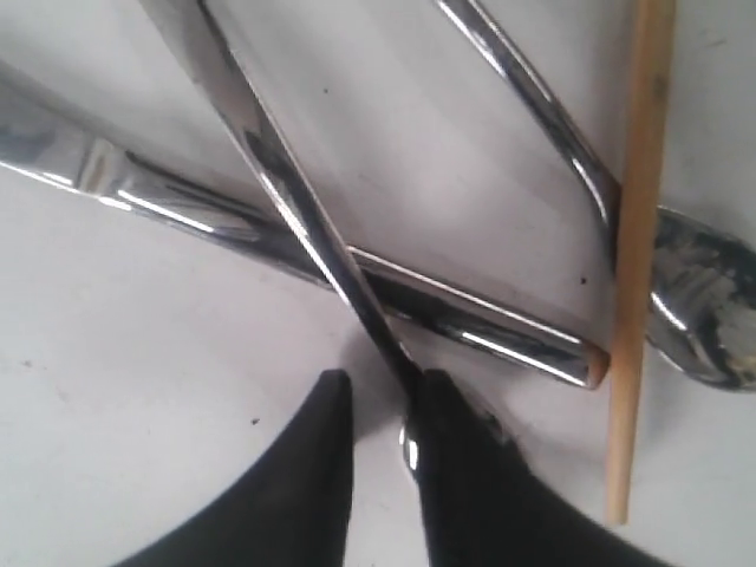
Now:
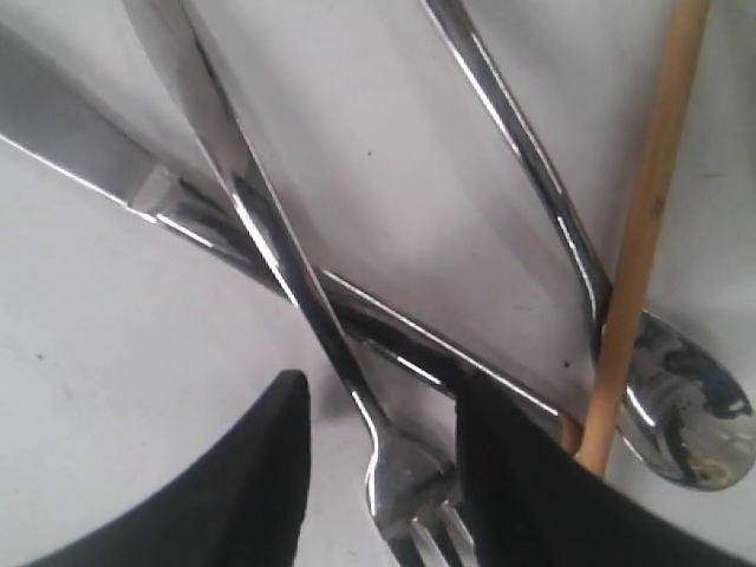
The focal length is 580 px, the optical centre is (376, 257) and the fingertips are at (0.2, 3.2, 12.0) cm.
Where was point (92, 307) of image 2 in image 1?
[71, 307]
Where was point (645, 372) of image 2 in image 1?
[669, 274]
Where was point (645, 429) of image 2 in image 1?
[677, 334]
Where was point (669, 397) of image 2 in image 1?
[700, 297]
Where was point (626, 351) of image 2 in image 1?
[645, 255]
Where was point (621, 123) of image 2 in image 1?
out of view
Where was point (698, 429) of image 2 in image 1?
[738, 325]
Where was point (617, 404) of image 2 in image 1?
[642, 315]
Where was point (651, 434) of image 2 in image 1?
[684, 339]
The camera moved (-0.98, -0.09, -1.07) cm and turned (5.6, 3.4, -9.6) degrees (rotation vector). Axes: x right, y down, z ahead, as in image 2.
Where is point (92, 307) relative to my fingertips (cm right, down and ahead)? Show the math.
Match in image 1: (71, 307)
Lens distortion: small
Corrected for the turn = (71, 307) rotated by (-5.6, -3.4, 9.6) degrees = (13, 310)
Parallax in x = 13 - 92 = -79 px
Pixels from centre = 13 - 376 = -363 px
Depth = (focal length × move right - pixels from centre × move ahead) / parallax = (580 × (-0.98) - (-363) × (-1.07)) / (-79) = (-568.4 - 388.41) / (-79) = -956.81 / (-79) = 12.1 cm
Right of the camera = (x - centre x) × depth / focal length = (92 - 376) × 12.1 / 580 = -5.9 cm
Down from the camera = (y - centre y) × depth / focal length = (307 - 257) × 12.1 / 580 = 1.0 cm
Offset = (right, down, depth) - fingertips = (-5.9, 1.0, 12.1) - (0.2, 3.2, 12.0) = (-6.1, -2.2, 0.1) cm
Between the fingers? no
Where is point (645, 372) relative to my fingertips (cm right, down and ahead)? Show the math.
Match in image 1: (669, 274)
Lens distortion: small
Corrected for the turn = (669, 274) rotated by (-5.6, -3.4, 9.6) degrees = (619, 375)
Parallax in x = 619 - 645 = -26 px
Pixels from centre = 619 - 376 = 243 px
Depth = (focal length × move right - pixels from centre × move ahead) / parallax = (580 × (-0.98) - 243 × (-1.07)) / (-26) = (-568.4 - (-260.01)) / (-26) = -308.39 / (-26) = 11.9 cm
Right of the camera = (x - centre x) × depth / focal length = (645 - 376) × 11.9 / 580 = 5.5 cm
Down from the camera = (y - centre y) × depth / focal length = (372 - 257) × 11.9 / 580 = 2.4 cm
Offset = (right, down, depth) - fingertips = (5.5, 2.4, 11.9) - (0.2, 3.2, 12.0) = (5.3, -0.8, -0.1) cm
Between the fingers? no
